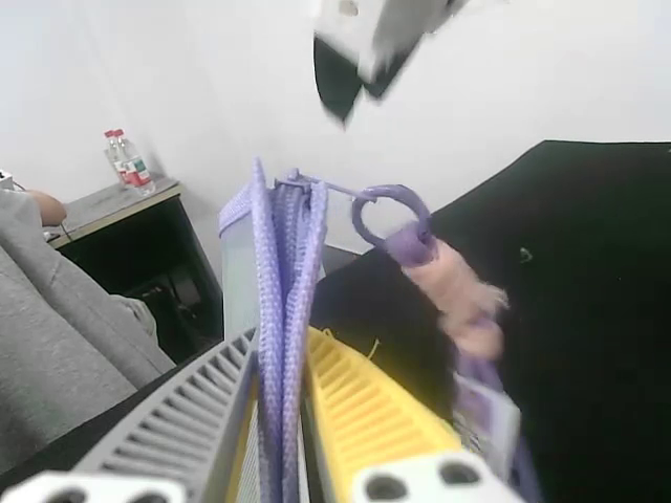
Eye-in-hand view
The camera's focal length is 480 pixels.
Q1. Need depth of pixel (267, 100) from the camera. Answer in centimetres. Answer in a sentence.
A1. Pixel (267, 100) lies at roughly 125.1 centimetres from the camera.

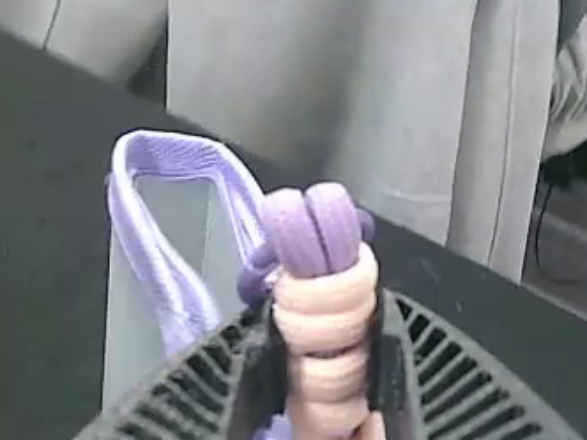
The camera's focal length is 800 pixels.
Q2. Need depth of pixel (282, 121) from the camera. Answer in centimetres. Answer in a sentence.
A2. Pixel (282, 121) lies at roughly 64.6 centimetres from the camera.

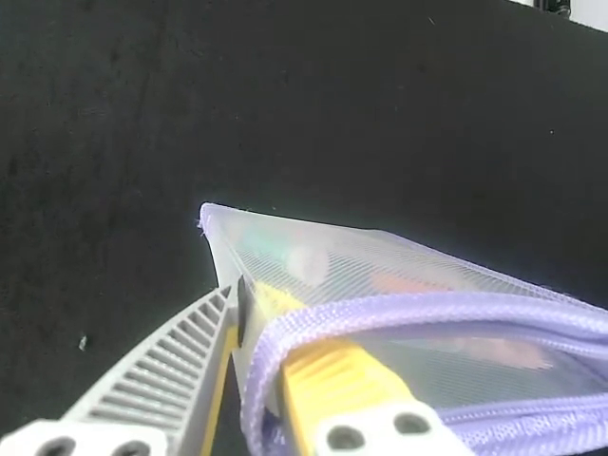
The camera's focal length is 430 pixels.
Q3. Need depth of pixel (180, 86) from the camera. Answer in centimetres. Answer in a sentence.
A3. Pixel (180, 86) lies at roughly 29.6 centimetres from the camera.

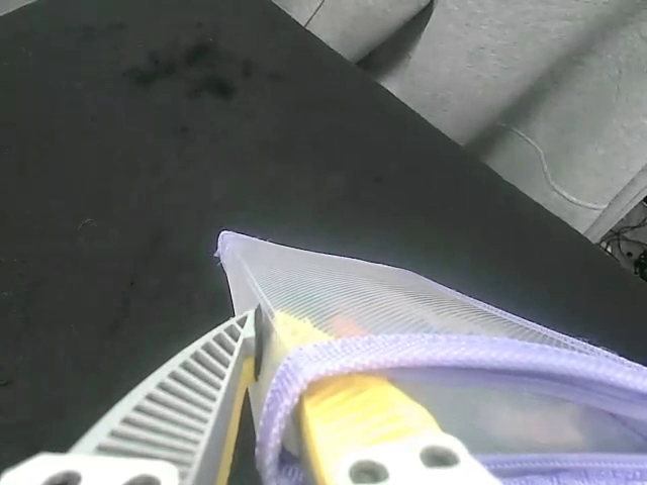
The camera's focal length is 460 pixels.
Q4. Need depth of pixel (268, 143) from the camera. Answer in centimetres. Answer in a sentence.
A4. Pixel (268, 143) lies at roughly 35.5 centimetres from the camera.

